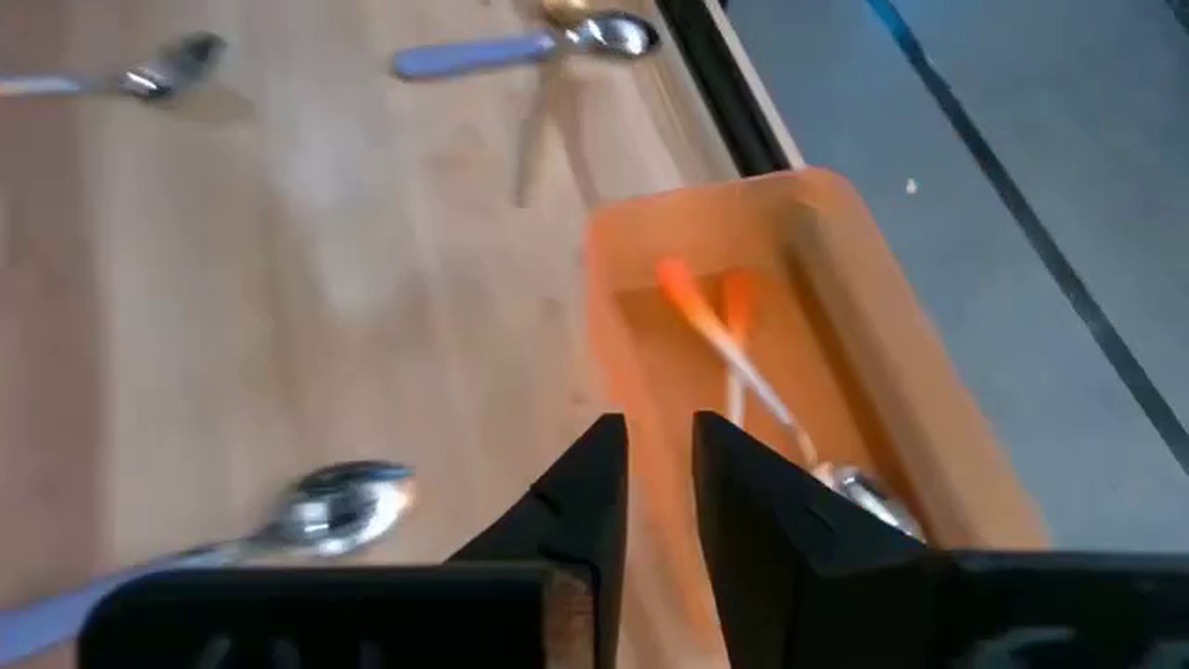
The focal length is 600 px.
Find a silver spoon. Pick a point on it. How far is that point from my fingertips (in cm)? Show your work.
Where the fingertips would meet: at (664, 437), depth ≈ 10.9 cm
Silver spoon: at (614, 36), depth ≈ 37.3 cm
Forward = object depth − fingertip depth = 37.3 − 10.9 = 26.4 cm
Right of the fingertips ≈ -0.6 cm
Down from the fingertips ≈ -20.4 cm
Distance = √(forward² + right² + down²) = √(26.4² + (-0.6)² + (-20.4)²) = 33.4 cm
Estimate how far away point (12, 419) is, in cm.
23.8
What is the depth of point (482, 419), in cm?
26.8
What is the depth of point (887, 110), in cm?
169.8
